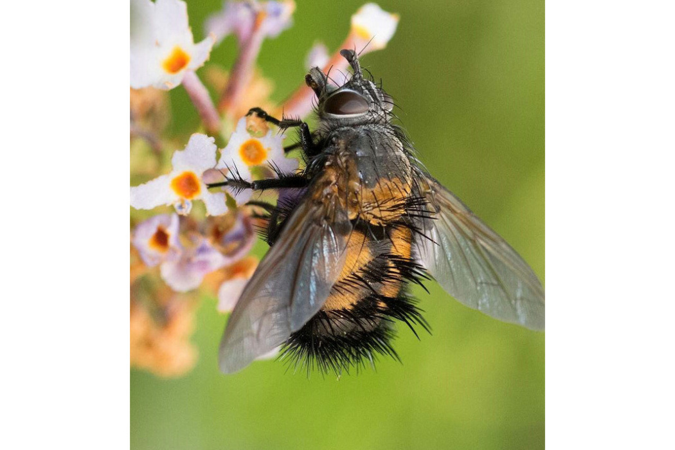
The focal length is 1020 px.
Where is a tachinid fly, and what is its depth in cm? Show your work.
Location: (362, 242)
Opposite edges: (225, 371), (430, 177)
Apparent span = sqrt((430 - 225)^2 + (371 - 177)^2) = 282 px
Real span ≈ 1.2 cm
Distance from the camera = focal length * real span / apparent span = 1020 * 1.2 / 282 = 4.3 cm
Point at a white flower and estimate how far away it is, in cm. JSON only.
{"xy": [184, 180], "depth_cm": 4.3}
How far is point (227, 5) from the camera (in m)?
0.04
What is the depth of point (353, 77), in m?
0.04
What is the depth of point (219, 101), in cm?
4.3
